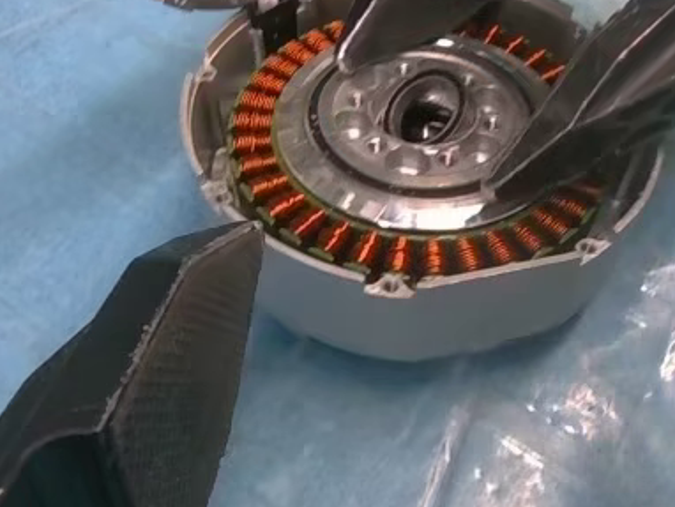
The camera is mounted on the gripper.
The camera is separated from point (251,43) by 14.4 centimeters.
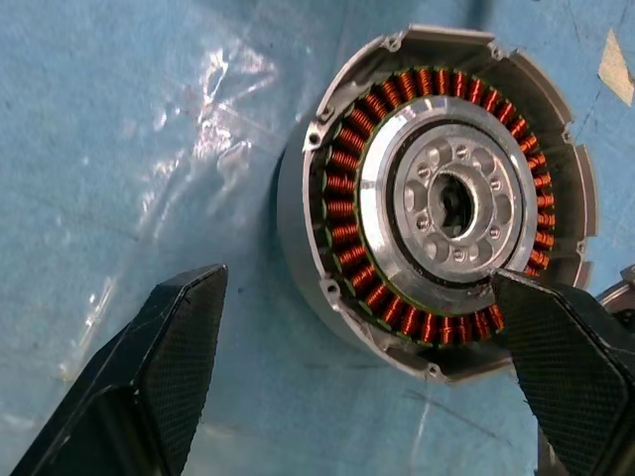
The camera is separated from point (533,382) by 8.1 centimeters.
